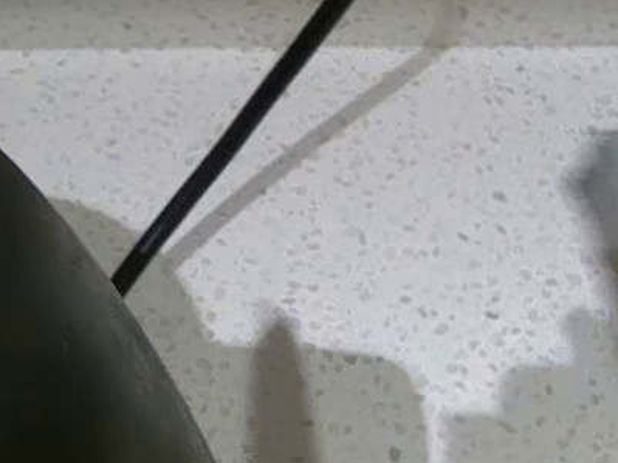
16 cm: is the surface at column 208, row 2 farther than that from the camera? Yes
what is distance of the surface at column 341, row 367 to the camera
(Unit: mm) ~291 mm
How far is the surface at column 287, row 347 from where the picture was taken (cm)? ~29.4 cm
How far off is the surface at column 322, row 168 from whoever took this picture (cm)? ~32.5 cm
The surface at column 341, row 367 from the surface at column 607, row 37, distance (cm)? ~14.3 cm
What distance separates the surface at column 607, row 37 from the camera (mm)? ~340 mm
